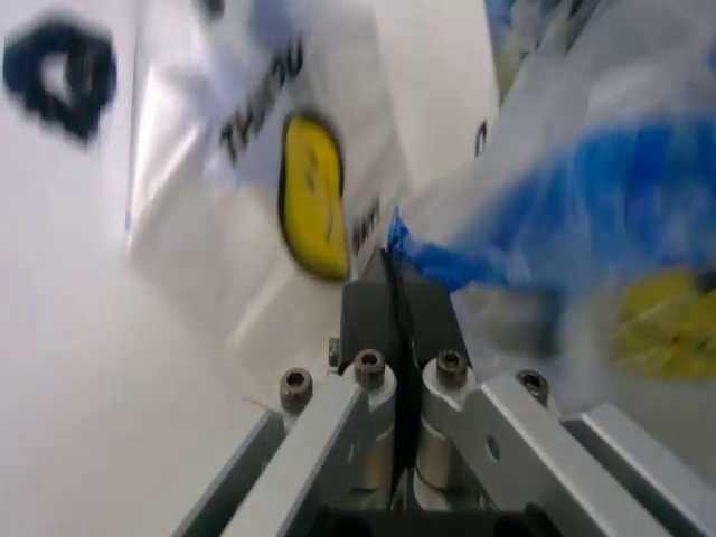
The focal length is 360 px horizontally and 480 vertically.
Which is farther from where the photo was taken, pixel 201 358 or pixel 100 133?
pixel 201 358

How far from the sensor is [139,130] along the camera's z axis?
0.26m

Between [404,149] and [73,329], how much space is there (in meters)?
0.40

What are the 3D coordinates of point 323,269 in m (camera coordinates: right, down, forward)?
(-0.027, -0.002, 0.296)

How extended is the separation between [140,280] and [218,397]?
0.10 meters

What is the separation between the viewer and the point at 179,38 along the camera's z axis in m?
0.25

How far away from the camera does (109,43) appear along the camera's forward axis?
24.4cm

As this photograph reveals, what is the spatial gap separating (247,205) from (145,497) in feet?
0.64

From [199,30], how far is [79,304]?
0.540 feet

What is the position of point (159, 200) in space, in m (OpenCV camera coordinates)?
(-0.144, -0.039, 0.263)

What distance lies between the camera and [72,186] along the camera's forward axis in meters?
0.24

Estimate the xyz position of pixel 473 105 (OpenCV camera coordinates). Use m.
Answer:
(0.211, -0.226, 0.654)

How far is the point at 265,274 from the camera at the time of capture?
0.29m

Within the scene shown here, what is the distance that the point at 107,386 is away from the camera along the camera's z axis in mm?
263

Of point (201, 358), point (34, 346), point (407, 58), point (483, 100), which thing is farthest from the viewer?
point (483, 100)

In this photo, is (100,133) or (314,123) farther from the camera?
(314,123)

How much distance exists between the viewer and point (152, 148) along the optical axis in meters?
0.26

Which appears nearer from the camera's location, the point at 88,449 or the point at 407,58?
the point at 88,449

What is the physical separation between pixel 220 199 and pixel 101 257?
0.09 meters

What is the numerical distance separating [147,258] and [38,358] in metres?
0.08

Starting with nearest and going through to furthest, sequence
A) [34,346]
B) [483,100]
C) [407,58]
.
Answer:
1. [34,346]
2. [407,58]
3. [483,100]

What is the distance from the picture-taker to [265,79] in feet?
0.99

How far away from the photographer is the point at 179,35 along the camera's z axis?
0.811 feet
